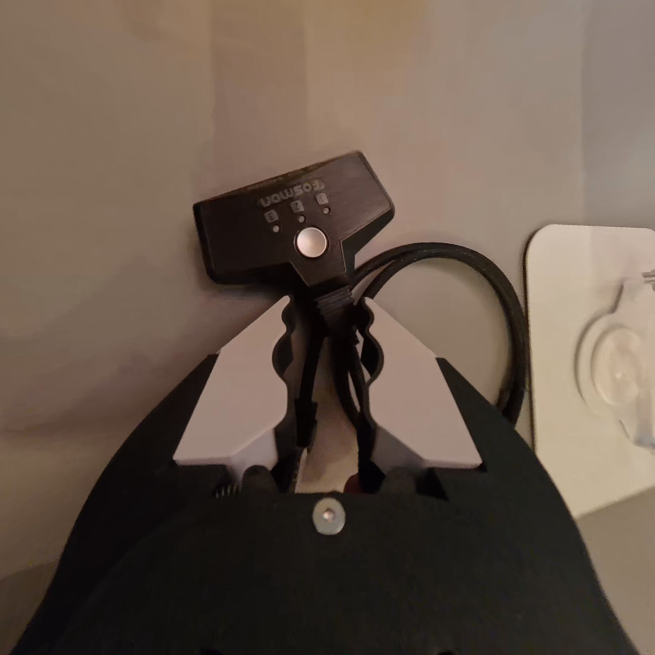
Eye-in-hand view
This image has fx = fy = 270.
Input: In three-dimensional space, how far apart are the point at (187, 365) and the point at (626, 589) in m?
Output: 0.406
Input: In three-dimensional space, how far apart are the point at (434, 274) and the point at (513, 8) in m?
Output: 0.204
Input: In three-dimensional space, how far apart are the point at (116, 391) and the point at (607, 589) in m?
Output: 0.402
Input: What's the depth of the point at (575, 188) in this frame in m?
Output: 0.219
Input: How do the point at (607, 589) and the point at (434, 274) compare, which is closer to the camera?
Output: point at (434, 274)
